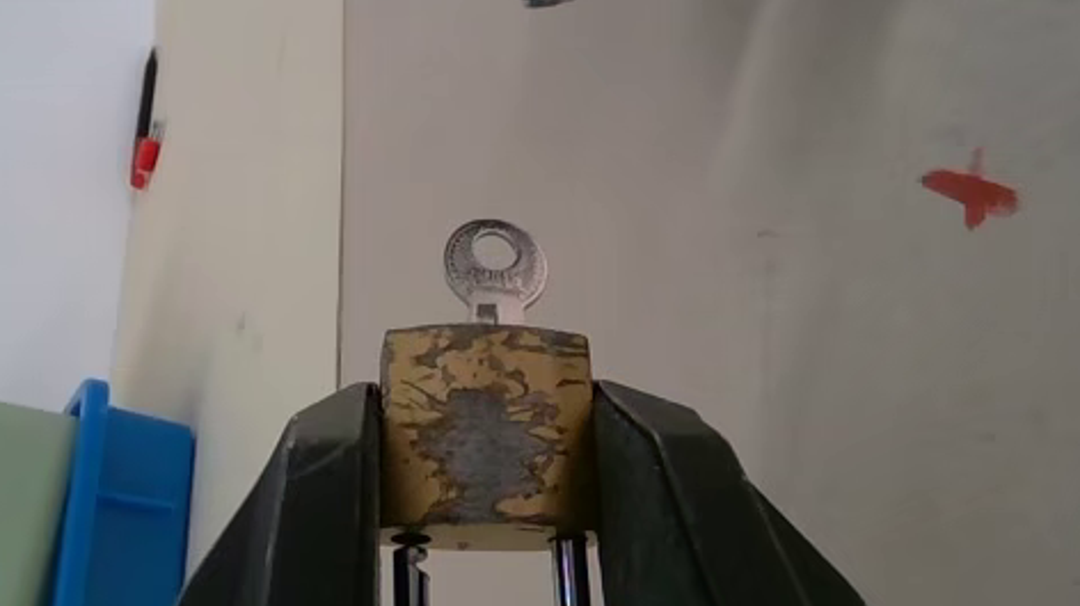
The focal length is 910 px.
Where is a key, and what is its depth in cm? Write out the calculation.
Location: (488, 266)
Edge pixels: (445, 272), (545, 272)
Size in pixels = 545 - 445 = 100 px
Physical size ≈ 1.2 cm
Depth = focal length × physical size / size in pixels = 910 × 1.2 / 100 = 10.9 cm
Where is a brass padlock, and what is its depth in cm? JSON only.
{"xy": [483, 451], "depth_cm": 9.2}
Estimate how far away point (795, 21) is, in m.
0.17
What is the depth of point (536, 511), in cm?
9.0
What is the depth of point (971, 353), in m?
0.13
